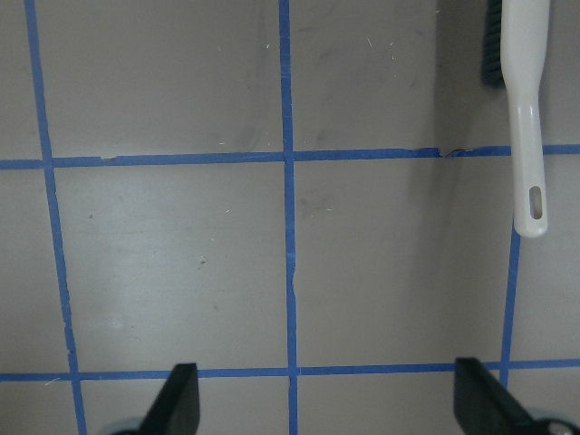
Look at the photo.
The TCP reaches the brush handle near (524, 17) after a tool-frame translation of 7.2 in to the right, 8.1 in up and 8.5 in forward.
